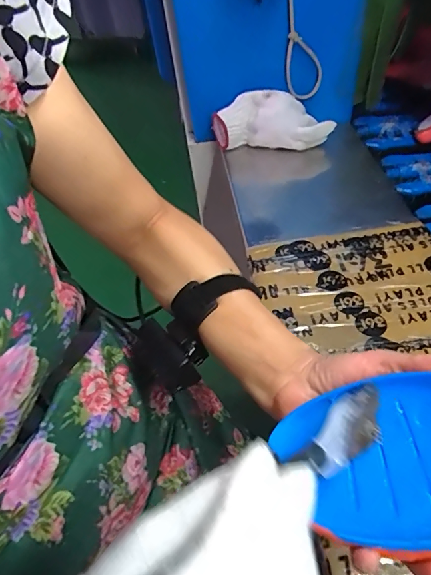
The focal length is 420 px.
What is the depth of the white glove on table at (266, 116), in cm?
68.2
